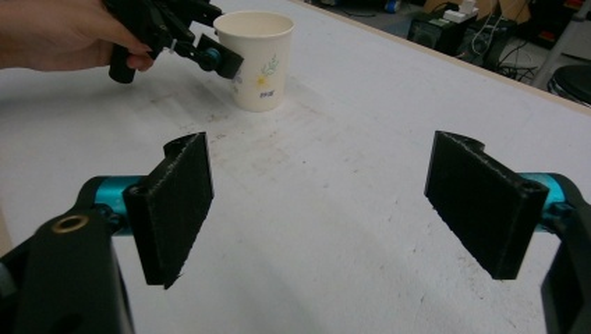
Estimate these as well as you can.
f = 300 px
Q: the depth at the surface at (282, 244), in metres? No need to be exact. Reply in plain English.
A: It's about 0.20m away.
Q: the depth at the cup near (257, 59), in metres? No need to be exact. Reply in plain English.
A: Roughly 0.27m from the viewpoint.
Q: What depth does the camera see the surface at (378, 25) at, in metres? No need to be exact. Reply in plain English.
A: 2.62m, roughly.
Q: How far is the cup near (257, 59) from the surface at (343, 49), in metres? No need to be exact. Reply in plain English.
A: approx 0.21m
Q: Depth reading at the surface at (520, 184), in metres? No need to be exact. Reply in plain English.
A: Roughly 0.07m.
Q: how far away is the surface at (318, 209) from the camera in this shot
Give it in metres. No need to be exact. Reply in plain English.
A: 0.23m or so.
